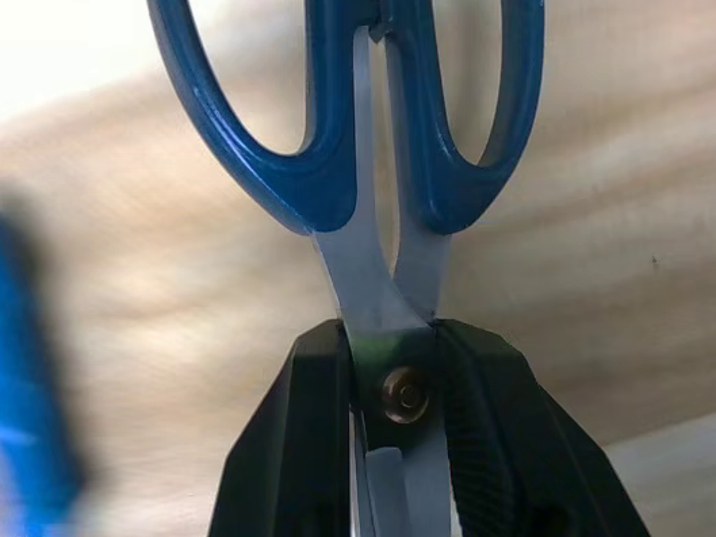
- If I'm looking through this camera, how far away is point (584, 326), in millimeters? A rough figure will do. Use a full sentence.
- The camera's distance to point (584, 326) comes out to 139 millimeters.
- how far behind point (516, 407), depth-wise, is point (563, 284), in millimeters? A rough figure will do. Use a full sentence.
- Relative to point (516, 407), point (563, 284) is further back by 71 millimeters.
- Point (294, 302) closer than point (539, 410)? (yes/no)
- no
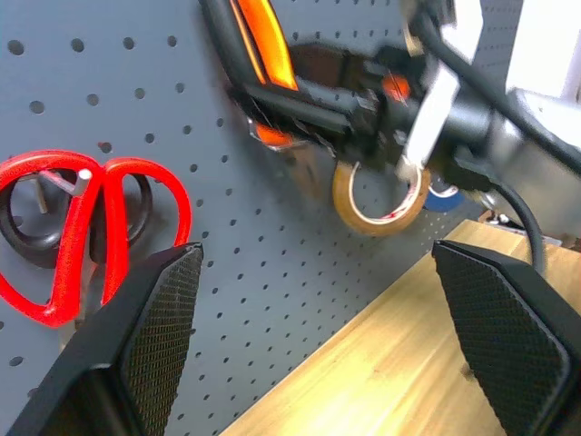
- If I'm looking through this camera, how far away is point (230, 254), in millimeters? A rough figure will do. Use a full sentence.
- The camera's distance to point (230, 254) comes out to 262 millimeters.
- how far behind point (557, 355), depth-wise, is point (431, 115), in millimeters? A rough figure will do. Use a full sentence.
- Relative to point (557, 355), point (431, 115) is further back by 103 millimeters.
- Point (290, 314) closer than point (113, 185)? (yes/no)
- no
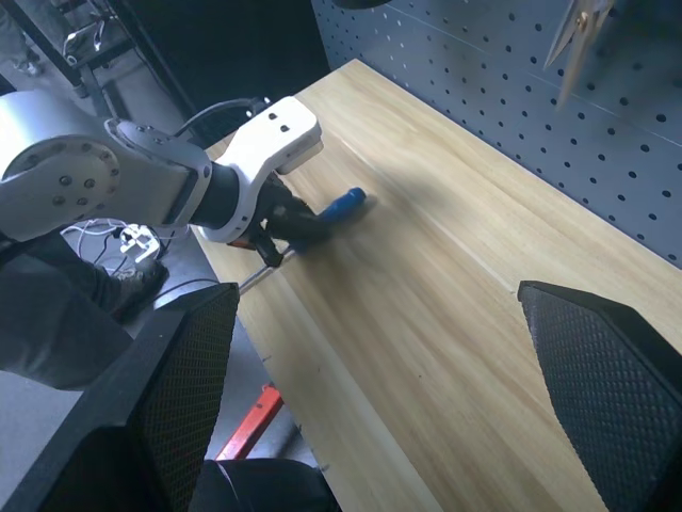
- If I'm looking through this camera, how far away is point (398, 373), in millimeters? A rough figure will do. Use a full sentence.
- The camera's distance to point (398, 373) comes out to 310 millimeters.
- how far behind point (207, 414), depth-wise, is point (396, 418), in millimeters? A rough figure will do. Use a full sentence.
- Relative to point (207, 414), point (396, 418) is further back by 213 millimeters.
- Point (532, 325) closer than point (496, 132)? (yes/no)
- yes
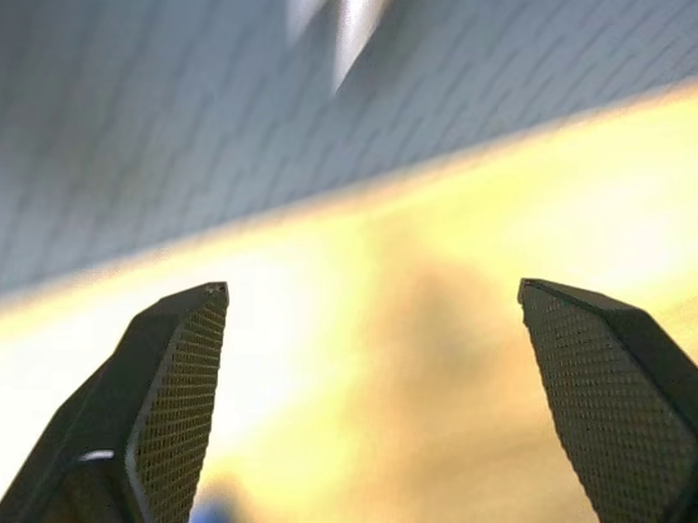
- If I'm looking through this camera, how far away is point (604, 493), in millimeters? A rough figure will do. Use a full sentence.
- The camera's distance to point (604, 493) comes out to 75 millimeters.
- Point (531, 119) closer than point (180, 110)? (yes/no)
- no
